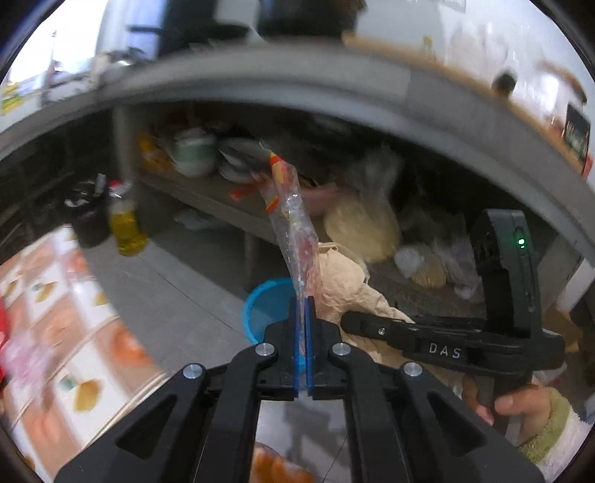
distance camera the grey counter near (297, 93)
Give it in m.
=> about 0.303 m
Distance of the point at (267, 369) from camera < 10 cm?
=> yes
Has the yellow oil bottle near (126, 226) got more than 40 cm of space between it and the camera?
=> yes
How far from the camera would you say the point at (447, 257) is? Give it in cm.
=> about 46.0 cm
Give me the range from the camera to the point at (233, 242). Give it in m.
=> about 1.011 m
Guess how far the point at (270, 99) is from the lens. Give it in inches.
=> about 13.2 in
